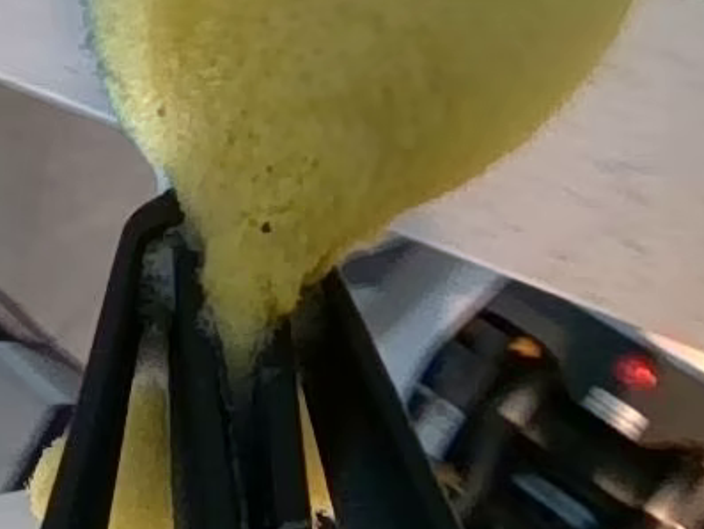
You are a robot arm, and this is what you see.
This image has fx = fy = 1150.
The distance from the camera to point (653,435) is 106.9 cm.
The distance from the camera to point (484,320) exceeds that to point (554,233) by 75.4 cm.
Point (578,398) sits 110.7 cm from the camera.
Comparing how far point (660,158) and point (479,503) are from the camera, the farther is point (479,503).
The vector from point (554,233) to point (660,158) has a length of 4.0 cm.
